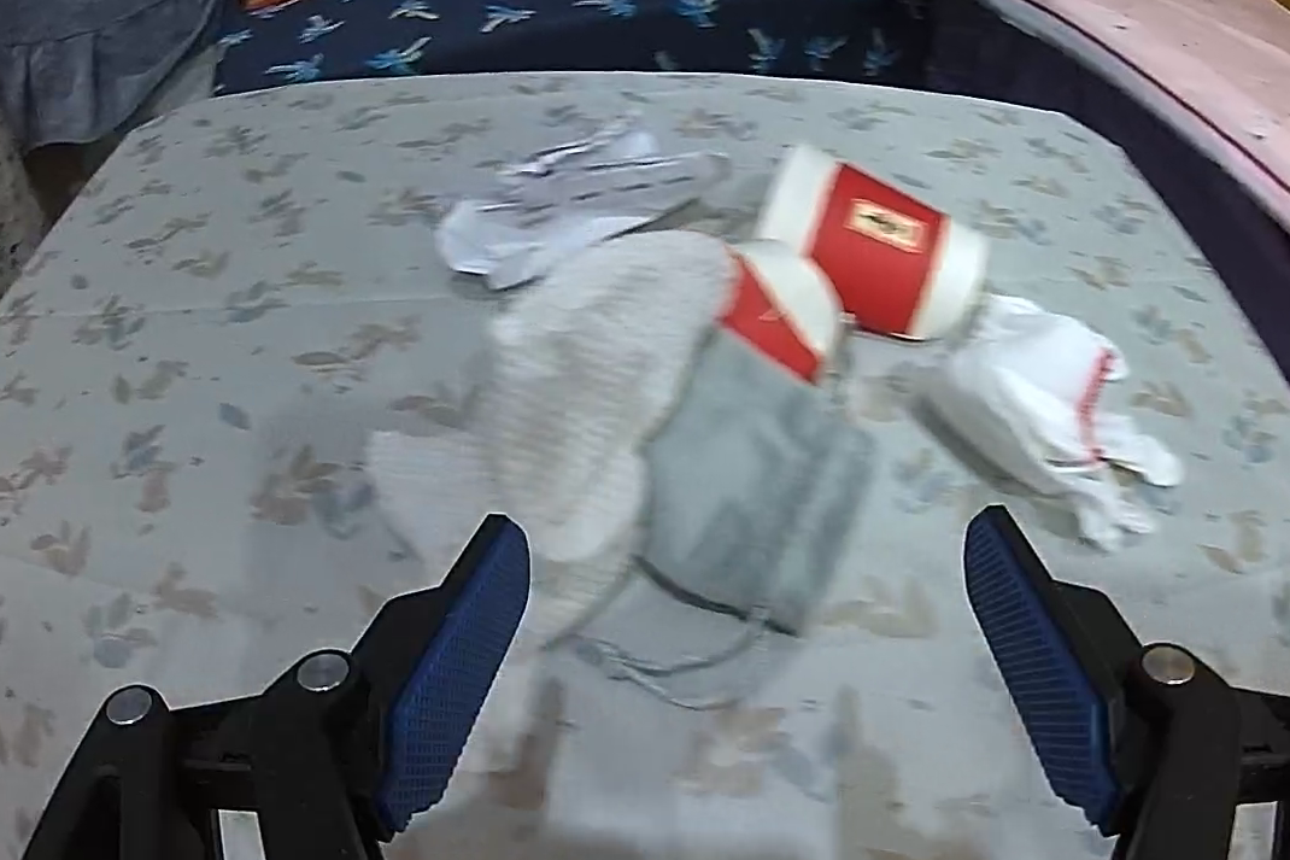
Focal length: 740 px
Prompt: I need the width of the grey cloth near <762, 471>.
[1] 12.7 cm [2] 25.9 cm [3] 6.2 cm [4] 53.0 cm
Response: 3

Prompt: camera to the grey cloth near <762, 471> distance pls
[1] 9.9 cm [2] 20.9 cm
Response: 2

